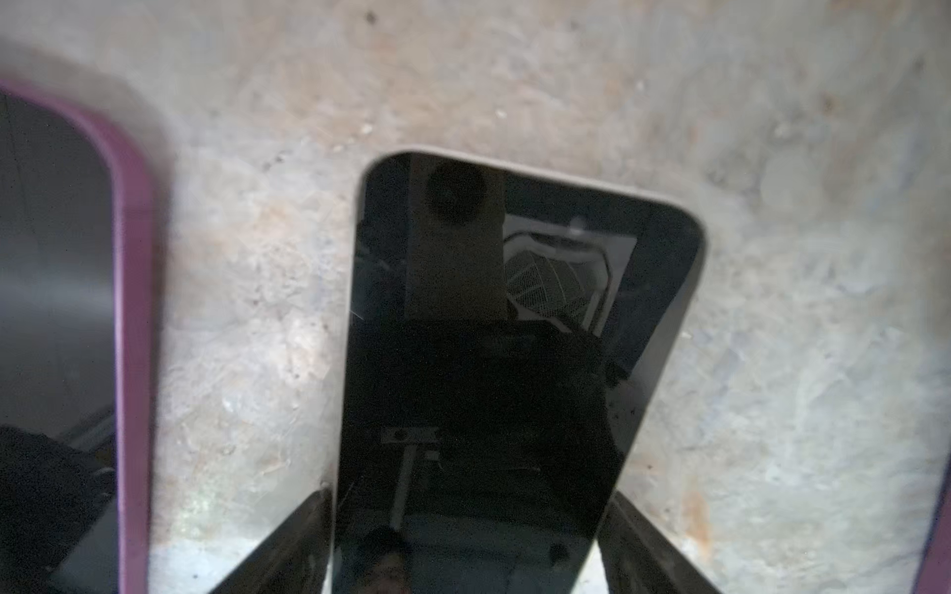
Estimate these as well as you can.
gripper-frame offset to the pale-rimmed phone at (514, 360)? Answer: right: 0.015 m, up: 0.043 m, forward: 0.006 m
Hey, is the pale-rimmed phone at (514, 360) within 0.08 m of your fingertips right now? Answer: yes
